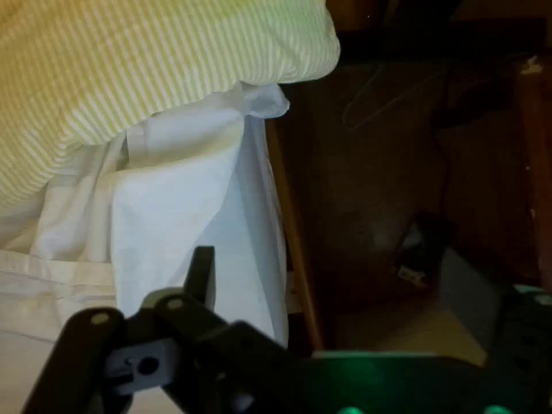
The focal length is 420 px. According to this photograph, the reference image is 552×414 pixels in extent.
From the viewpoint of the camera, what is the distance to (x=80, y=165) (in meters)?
0.392

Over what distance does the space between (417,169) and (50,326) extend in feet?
3.228

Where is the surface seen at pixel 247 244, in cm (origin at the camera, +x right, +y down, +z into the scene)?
(-3.0, 3.9, 43.4)

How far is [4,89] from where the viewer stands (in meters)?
0.335

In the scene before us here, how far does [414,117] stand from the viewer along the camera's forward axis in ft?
3.752

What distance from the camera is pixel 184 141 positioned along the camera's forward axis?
0.374m

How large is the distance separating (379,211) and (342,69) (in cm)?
40.1

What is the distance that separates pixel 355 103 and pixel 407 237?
15.33 inches

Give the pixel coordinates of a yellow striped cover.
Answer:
(110, 87)

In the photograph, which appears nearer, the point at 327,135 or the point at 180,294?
the point at 180,294

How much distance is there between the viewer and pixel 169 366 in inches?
4.48

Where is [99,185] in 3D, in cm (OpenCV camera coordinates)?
(-16.4, -2.0, 38.2)

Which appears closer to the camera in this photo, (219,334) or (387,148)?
(219,334)

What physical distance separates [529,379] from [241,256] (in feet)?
1.187

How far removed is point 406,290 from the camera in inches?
46.46

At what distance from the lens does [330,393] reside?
0.075 m

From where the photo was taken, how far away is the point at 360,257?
1.196 metres

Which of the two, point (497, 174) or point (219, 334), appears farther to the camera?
point (497, 174)
